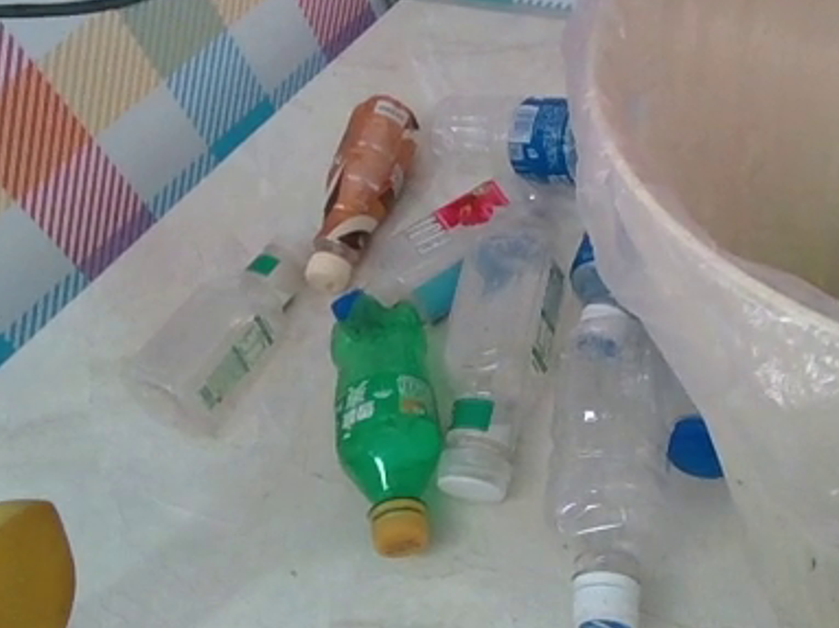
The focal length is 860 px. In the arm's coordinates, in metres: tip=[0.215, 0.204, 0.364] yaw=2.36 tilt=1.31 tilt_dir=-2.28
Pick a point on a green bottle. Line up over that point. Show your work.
Green bottle: at (386, 403)
Where the gripper would land: below the picture
Error right in the picture ≈ -0.143 m
Error up in the picture ≈ 0.251 m
Picture right, in the arm's axes = (cos(yaw), sin(yaw)) = (cos(2.36), sin(2.36)) = (-0.710, 0.704)
Picture up, in the arm's axes = (-sin(yaw), cos(yaw)) = (-0.704, -0.710)
Move = error right × picture right + error up × picture up = -0.143 × (-0.710, 0.704) + 0.251 × (-0.704, -0.710) = (-0.075, -0.279) m
Goal = tip + move = (0.215, 0.204) + (-0.075, -0.279) = (0.140, -0.075) m
Length of the move = √((-0.075)² + (-0.279)²) = 0.289 m
Lined up to begin with (within 0.02 m)? 0.289 ≥ 0.02, so no
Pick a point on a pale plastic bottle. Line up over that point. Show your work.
Pale plastic bottle: at (610, 425)
Where the gripper would land: below the picture
Error right in the picture ≈ -0.020 m
Error up in the picture ≈ 0.216 m
Picture right, in the arm's axes = (cos(yaw), sin(yaw)) = (cos(2.36), sin(2.36)) = (-0.710, 0.704)
Picture up, in the arm's axes = (-sin(yaw), cos(yaw)) = (-0.704, -0.710)
Move = error right × picture right + error up × picture up = -0.020 × (-0.710, 0.704) + 0.216 × (-0.704, -0.710) = (-0.138, -0.167) m
Goal = tip + move = (0.215, 0.204) + (-0.138, -0.167) = (0.077, 0.037) m
Length of the move = √((-0.138)² + (-0.167)²) = 0.217 m
Lined up to begin with (within 0.02 m)? 0.217 ≥ 0.02, so no
